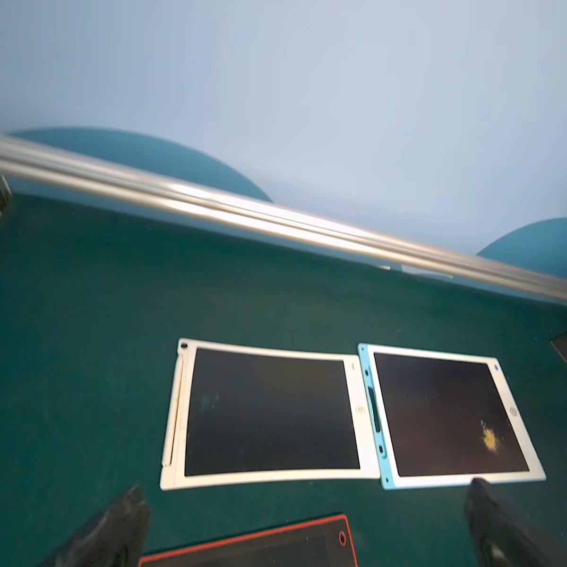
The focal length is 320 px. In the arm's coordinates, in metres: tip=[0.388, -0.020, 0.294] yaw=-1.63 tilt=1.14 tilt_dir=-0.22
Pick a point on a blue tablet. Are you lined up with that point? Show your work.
Blue tablet: pixel (445, 418)
Going straight down, the gripper lands at: (210, 532)
Offset right in the image ≈ 0.313 m
Offset up in the image ≈ 0.131 m
Image right, in the arm's axes = (cos(yaw), sin(yaw)) = (cos(-1.63), sin(-1.63)) = (-0.059, -0.998)
Image up, in the arm's axes = (-sin(yaw), cos(yaw)) = (0.998, -0.059)
Move = offset right · image right + offset up · image up = 0.313 · (-0.059, -0.998) + 0.131 · (0.998, -0.059) = (0.112, -0.320) m
Target = tip + move = (0.388, -0.020) + (0.112, -0.320) = (0.500, -0.340) m
Distance to move = √(0.112² + (-0.320)²) = 0.339 m
Lined up (within 0.02 m)? 0.339 ≥ 0.02, so no
